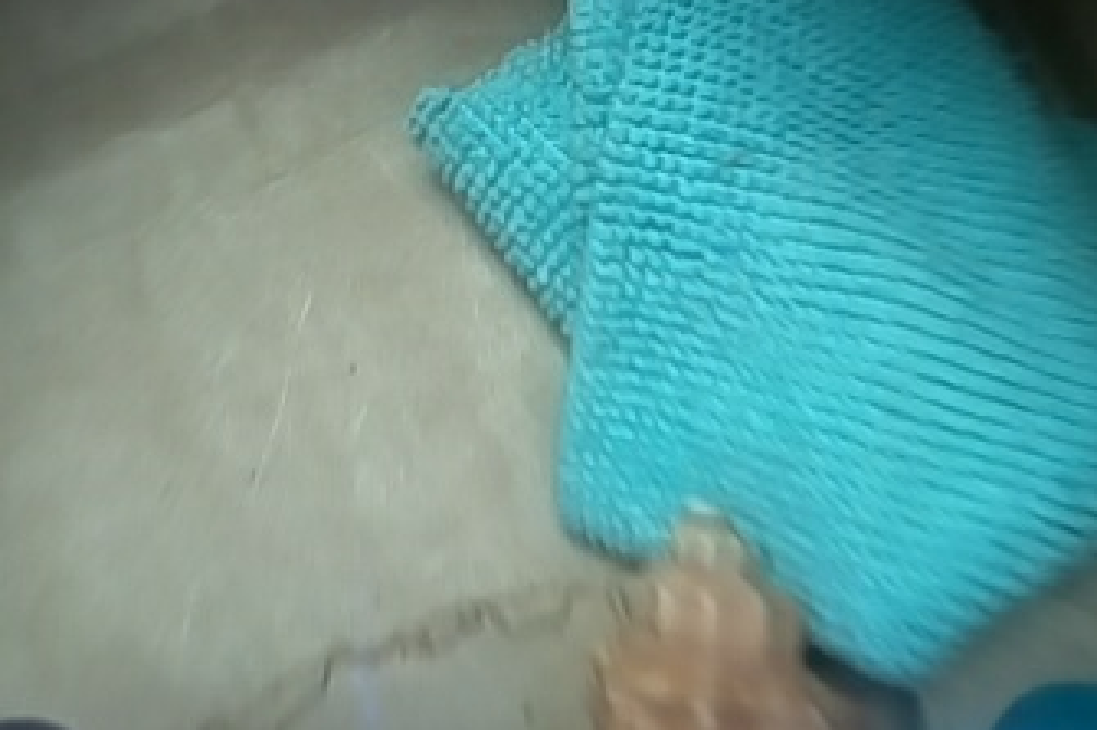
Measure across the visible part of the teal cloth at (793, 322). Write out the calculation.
Physical size ≈ 6.9 cm
Endpoints: (597, 546), (1019, 67)
Apparent size = √((1019 - 597)² + (546 - 67)²) = 638 px
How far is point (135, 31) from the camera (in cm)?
13.0
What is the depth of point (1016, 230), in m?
0.107
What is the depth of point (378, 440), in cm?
12.8
